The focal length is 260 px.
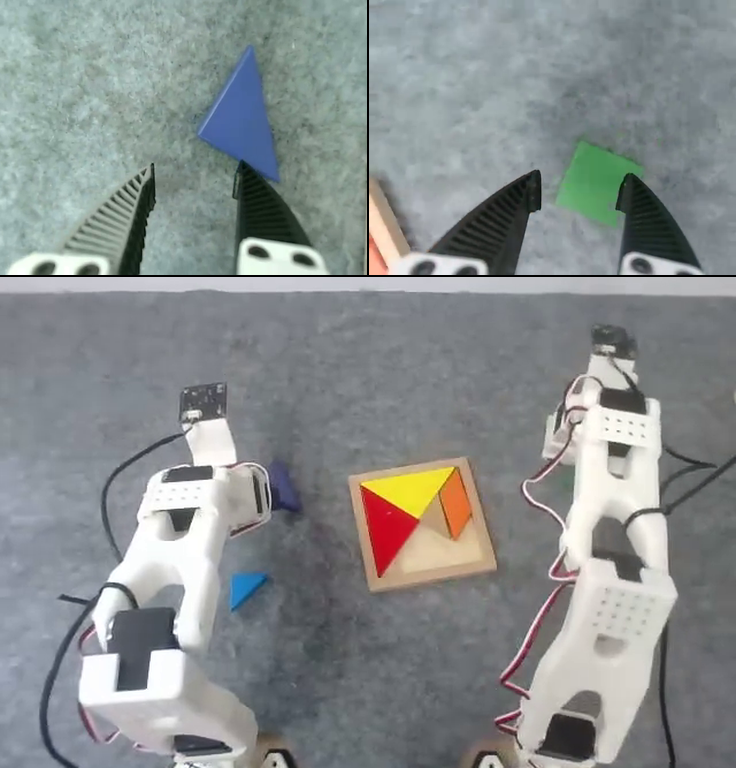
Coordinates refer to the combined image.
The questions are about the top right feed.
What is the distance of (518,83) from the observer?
0.137 m

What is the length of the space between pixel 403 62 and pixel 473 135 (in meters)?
0.053

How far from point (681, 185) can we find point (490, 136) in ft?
0.354

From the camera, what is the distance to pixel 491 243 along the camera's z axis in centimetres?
8.3

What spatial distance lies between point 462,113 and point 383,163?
0.054m

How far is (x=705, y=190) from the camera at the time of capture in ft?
0.465

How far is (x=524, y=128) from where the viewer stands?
0.140 m

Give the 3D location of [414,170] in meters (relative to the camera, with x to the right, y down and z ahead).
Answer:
(-0.080, 0.019, 0.145)

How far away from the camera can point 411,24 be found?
135 mm

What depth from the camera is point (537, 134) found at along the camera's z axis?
5.53 inches

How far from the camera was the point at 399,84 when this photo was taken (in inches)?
5.48

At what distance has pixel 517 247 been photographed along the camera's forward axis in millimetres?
98

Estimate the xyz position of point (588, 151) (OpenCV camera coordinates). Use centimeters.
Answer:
(1.5, 0.7, 13.2)

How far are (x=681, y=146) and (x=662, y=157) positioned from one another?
11 millimetres
